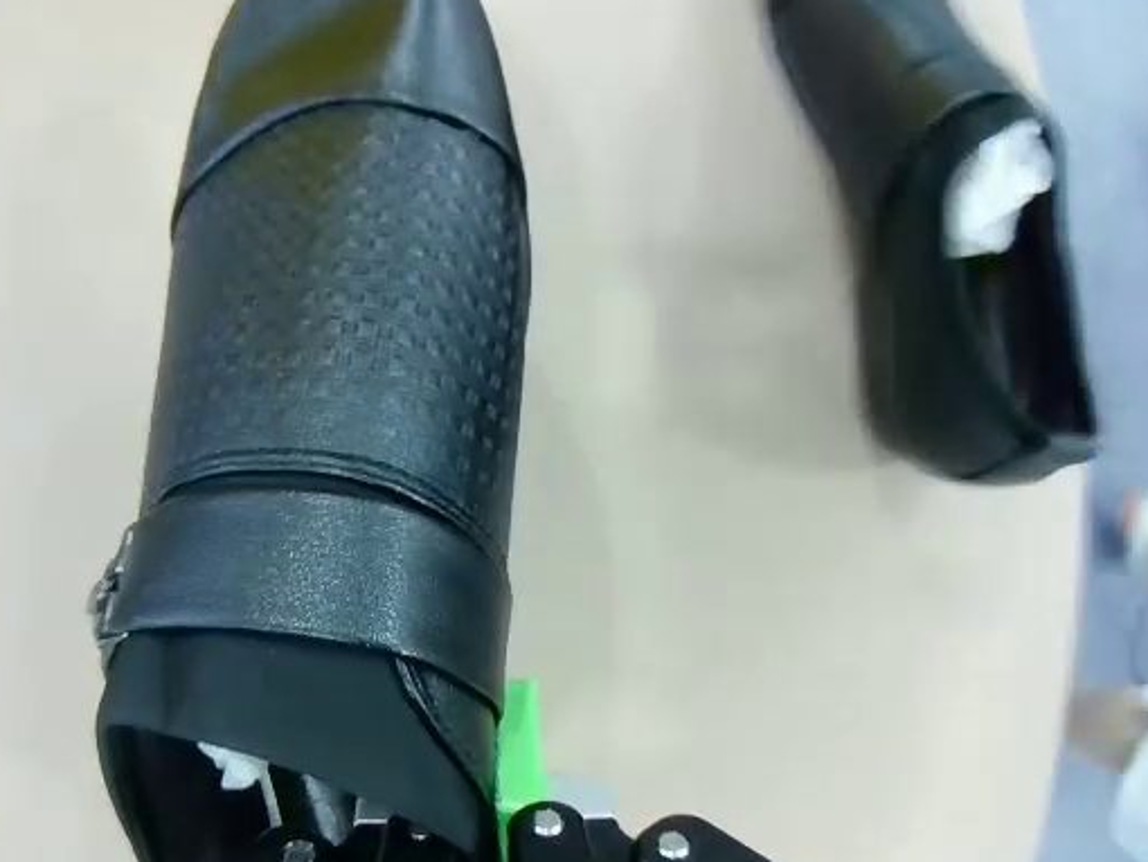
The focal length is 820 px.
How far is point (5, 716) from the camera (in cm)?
33.2
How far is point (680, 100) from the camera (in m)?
0.287
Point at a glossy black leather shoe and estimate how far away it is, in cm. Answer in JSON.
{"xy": [307, 597], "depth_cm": 10.6}
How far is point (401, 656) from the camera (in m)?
0.107
